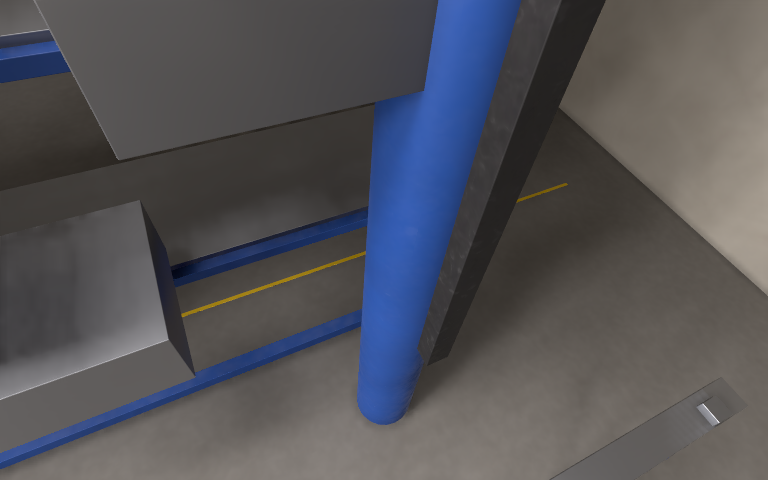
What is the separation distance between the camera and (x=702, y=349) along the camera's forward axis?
7.438 ft

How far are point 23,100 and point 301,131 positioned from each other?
103.39 inches

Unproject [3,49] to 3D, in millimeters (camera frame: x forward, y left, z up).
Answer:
(744, 631, 316)

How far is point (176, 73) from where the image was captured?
1.562ft

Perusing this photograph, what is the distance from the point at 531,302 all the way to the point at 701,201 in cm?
128.6

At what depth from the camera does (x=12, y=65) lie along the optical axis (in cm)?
74.0

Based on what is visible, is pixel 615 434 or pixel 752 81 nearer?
pixel 615 434

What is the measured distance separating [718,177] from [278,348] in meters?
2.575

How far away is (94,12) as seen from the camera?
40.4 cm

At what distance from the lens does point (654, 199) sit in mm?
2913

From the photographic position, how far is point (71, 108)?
3.071 metres

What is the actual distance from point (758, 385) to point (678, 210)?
3.639ft

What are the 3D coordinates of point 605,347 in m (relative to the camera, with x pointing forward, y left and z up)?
(2.237, -1.105, -0.536)

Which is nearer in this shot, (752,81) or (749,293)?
(752,81)

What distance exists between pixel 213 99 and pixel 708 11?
2816 mm

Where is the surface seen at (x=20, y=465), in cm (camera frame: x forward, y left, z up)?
(175.2, 142.0, -88.1)

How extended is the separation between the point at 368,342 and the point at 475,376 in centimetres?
90.7

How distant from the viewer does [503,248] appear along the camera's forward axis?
8.461ft

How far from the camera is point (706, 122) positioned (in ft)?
8.249

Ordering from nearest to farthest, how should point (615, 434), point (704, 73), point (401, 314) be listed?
point (401, 314)
point (615, 434)
point (704, 73)

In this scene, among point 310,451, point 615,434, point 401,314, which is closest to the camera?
point 401,314

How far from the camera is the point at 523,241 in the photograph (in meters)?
2.621

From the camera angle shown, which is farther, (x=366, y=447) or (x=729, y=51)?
(x=729, y=51)
